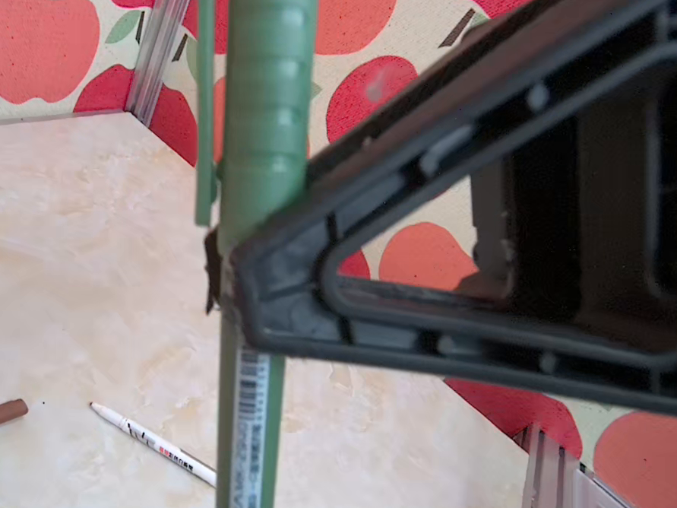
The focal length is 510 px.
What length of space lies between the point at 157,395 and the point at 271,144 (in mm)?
379

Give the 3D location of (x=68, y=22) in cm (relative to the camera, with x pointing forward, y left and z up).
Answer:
(62.9, 34.6, 27.6)

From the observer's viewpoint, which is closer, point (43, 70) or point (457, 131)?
point (457, 131)

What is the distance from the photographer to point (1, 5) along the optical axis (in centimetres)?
53.4

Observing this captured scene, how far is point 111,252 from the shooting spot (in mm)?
502

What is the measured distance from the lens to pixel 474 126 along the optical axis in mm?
80

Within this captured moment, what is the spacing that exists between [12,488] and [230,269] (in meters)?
0.314

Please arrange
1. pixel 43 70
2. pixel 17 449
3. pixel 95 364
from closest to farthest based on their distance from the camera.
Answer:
pixel 17 449 → pixel 95 364 → pixel 43 70

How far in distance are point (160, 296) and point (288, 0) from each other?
46.5cm

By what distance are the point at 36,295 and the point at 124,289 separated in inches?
3.41

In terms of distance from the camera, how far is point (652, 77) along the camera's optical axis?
0.273 feet

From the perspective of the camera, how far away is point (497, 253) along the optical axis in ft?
0.380

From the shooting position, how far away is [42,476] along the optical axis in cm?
29.7

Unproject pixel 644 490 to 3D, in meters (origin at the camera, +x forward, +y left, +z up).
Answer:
(0.704, -0.369, -0.279)

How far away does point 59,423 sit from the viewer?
1.085ft

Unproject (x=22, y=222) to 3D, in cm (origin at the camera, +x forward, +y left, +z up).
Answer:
(46.0, 31.3, 3.1)

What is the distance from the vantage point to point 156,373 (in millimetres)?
420

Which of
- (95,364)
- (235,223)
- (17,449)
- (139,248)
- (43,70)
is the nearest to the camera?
(235,223)

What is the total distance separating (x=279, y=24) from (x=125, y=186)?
59.5 cm

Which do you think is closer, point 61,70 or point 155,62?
point 61,70

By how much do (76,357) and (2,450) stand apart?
0.100 meters

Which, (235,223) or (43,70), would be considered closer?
(235,223)

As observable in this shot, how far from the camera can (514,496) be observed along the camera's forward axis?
0.588 metres
